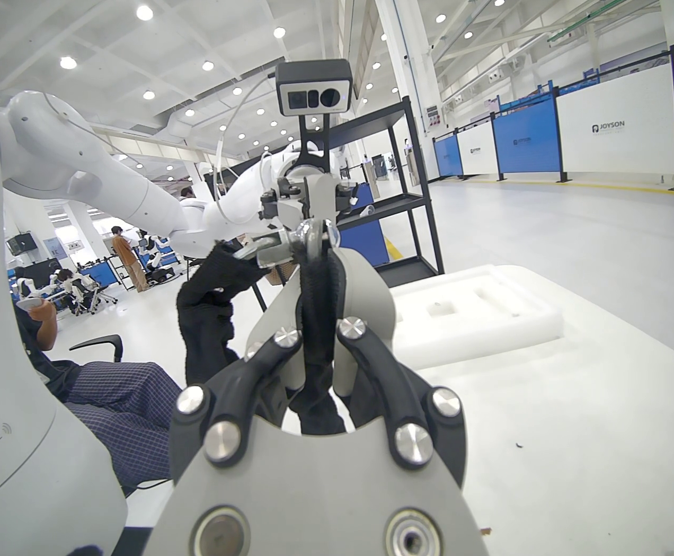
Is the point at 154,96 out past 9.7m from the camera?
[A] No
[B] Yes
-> [A]
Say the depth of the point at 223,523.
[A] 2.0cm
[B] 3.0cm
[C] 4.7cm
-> [C]
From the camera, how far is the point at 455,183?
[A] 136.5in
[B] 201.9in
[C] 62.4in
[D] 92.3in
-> [B]
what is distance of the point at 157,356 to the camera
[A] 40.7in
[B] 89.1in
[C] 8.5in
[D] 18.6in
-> [B]
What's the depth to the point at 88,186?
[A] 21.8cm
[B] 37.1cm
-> [B]
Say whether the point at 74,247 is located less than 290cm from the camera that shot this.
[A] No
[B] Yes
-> [A]
